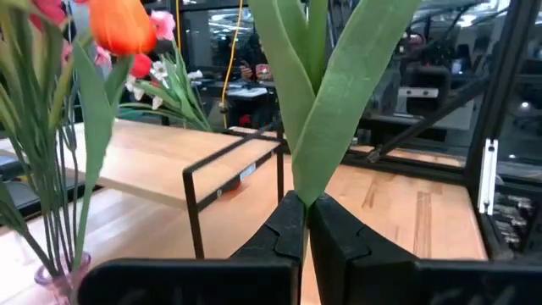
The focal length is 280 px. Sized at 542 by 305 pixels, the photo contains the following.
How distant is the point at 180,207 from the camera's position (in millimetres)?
262

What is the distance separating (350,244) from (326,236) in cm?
1.2

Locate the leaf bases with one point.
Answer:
(306,194)

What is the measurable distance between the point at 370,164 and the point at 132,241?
21.31 inches

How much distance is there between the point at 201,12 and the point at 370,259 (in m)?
4.18

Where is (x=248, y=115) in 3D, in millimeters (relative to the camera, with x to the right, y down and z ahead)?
(-251, -399, 2768)

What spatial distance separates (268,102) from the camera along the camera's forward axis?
255.4 cm

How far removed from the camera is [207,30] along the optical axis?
364.4 cm

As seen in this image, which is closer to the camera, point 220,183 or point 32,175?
point 32,175

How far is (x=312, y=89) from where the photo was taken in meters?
0.10

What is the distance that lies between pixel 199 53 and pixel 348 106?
4070 millimetres

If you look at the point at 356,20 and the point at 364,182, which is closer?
the point at 356,20

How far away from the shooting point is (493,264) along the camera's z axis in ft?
0.11

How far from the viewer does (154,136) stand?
44.5cm

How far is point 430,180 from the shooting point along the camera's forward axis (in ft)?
2.07

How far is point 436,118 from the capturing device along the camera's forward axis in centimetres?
58.4

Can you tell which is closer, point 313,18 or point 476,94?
point 313,18

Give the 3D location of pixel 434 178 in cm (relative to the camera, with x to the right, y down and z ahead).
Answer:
(37.0, 5.3, 62.8)
